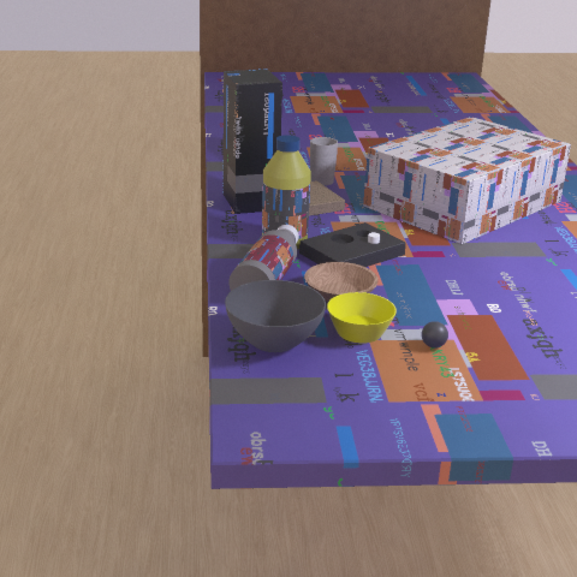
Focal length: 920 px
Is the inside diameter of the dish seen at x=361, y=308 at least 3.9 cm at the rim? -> Yes
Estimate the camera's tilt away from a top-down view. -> Approx. 63 degrees
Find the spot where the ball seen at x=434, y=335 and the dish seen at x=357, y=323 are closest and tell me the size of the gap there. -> Approx. 3.3 cm
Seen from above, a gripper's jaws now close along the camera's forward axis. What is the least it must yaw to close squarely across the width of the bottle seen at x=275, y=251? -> Approx. 74 degrees
